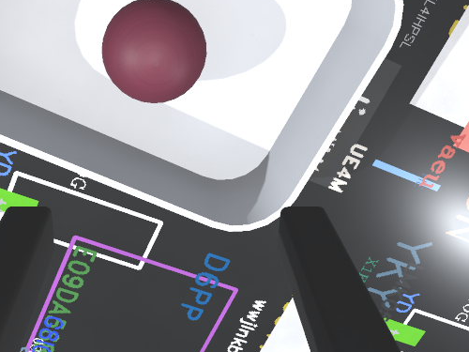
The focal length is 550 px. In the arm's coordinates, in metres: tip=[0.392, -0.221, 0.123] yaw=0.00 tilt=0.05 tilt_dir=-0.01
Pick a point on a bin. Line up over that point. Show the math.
Bin: at (251, 4)
Going straight down, the gripper lands at: (152, 69)
Offset right in the picture: about 0.065 m
Offset up in the picture: about 0.025 m
Picture right, in the arm's axes = (cos(yaw), sin(yaw)) = (cos(0.00), sin(0.00)) = (1.000, 0.000)
Picture up, in the arm's axes = (-sin(yaw), cos(yaw)) = (0.000, 1.000)
Move = offset right * picture right + offset up * picture up = 0.065 * (1.000, 0.000) + 0.025 * (0.000, 1.000) = (0.065, 0.025) m
Goal = tip + move = (0.392, -0.221) + (0.065, 0.025) = (0.457, -0.196) m
Length of the move = sqrt(0.065^2 + 0.025^2) = 0.070 m
Lined up already (within 0.02 m)? 0.070 >= 0.02, so no
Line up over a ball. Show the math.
Ball: at (154, 50)
Going straight down, the gripper lands at: (152, 69)
Offset right in the picture: about 0.001 m
Offset up in the picture: about 0.010 m
Picture right, in the arm's axes = (cos(yaw), sin(yaw)) = (cos(0.00), sin(0.00)) = (1.000, 0.000)
Picture up, in the arm's axes = (-sin(yaw), cos(yaw)) = (0.000, 1.000)
Move = offset right * picture right + offset up * picture up = 0.001 * (1.000, 0.000) + 0.010 * (0.000, 1.000) = (0.001, 0.010) m
Goal = tip + move = (0.392, -0.221) + (0.001, 0.010) = (0.393, -0.211) m
Length of the move = sqrt(0.001^2 + 0.010^2) = 0.010 m
Lined up already (within 0.02 m)? 0.010 < 0.02, so yes
